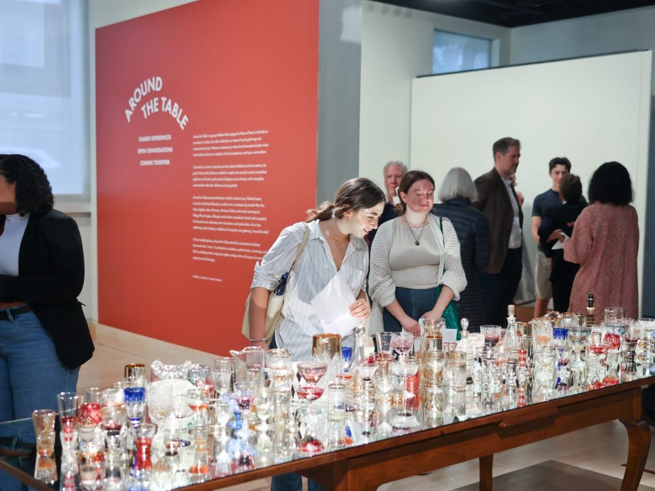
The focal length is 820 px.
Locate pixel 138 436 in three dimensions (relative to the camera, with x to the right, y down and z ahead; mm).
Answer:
(-439, 444, 1902)

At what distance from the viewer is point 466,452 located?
246 centimetres

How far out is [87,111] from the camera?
7939mm

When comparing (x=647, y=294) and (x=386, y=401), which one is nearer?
(x=386, y=401)

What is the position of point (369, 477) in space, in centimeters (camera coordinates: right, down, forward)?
(11, 62, 220)

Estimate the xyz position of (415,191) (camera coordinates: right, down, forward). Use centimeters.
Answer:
(44, -27, 411)

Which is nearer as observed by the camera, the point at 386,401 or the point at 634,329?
the point at 386,401

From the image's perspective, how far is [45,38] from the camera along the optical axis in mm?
7702

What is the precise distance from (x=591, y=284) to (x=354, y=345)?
2.52m

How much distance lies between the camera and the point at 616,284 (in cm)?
496

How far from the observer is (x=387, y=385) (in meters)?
2.36

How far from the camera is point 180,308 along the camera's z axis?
21.5 ft

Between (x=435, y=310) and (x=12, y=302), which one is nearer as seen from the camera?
(x=12, y=302)

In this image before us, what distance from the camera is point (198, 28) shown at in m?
6.19

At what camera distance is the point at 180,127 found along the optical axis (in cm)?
645

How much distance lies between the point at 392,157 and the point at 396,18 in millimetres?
1603

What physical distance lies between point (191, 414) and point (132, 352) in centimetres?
535

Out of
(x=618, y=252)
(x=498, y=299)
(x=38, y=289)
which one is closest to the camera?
(x=38, y=289)

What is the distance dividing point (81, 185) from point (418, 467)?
635cm

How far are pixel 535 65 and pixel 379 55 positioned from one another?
1763 millimetres

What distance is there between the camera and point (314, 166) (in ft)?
17.1

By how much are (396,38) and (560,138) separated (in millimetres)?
2292

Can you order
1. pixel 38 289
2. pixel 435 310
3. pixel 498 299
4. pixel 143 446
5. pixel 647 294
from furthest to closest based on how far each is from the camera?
pixel 647 294 → pixel 498 299 → pixel 435 310 → pixel 38 289 → pixel 143 446
